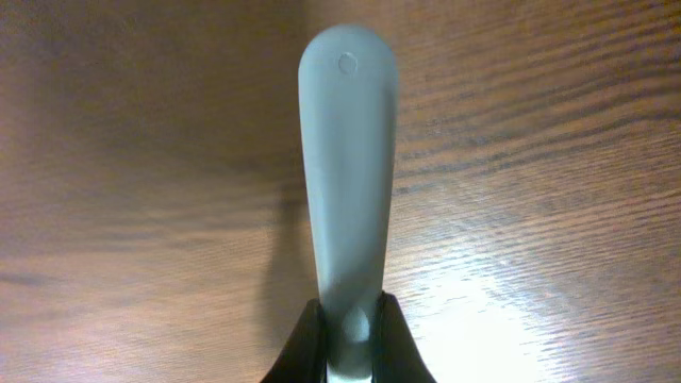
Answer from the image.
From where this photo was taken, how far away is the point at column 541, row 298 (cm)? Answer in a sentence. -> The distance between the camera and the point at column 541, row 298 comes out to 14.3 cm.
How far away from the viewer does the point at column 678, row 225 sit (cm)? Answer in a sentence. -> The depth of the point at column 678, row 225 is 13.5 cm.
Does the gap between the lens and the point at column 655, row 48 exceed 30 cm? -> No.
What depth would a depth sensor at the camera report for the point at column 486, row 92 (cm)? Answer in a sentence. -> In camera coordinates, the point at column 486, row 92 has a depth of 12.7 cm.
